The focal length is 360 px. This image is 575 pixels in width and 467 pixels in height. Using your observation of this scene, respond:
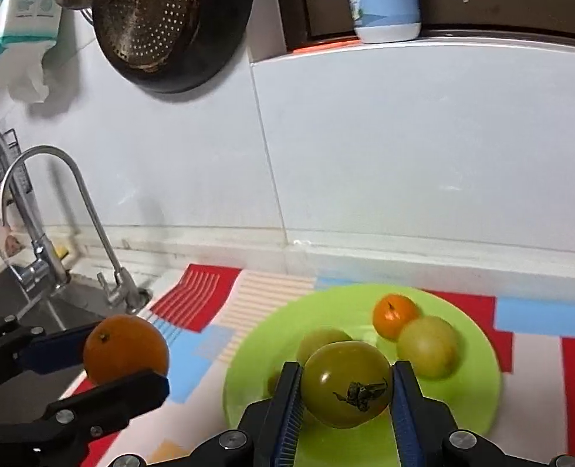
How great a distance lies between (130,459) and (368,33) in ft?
1.061

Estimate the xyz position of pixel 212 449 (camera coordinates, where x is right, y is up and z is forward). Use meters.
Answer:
(-0.019, -0.049, 0.072)

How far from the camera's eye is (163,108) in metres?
0.401

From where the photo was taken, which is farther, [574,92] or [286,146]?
[286,146]

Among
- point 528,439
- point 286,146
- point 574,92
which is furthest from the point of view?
point 286,146

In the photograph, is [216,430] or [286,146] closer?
[216,430]

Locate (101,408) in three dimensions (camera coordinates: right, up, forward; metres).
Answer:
(-0.074, -0.062, 0.112)

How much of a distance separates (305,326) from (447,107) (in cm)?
23.2

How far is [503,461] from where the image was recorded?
57mm

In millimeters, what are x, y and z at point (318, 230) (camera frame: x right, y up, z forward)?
(33, 3, 389)

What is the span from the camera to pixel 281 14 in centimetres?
35.0

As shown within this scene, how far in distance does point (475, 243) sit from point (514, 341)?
10.0 centimetres

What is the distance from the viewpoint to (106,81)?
423mm

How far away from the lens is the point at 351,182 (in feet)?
1.122

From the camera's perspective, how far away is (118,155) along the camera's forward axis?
48.2 centimetres

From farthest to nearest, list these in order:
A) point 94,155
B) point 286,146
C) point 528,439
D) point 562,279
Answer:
point 94,155 > point 286,146 > point 562,279 > point 528,439

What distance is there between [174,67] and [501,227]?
0.352 metres

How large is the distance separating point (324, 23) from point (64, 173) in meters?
0.529

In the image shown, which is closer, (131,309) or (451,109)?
(451,109)

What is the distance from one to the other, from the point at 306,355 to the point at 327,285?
132mm

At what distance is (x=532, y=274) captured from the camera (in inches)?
10.87

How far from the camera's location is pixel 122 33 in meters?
0.317

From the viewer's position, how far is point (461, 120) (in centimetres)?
26.3
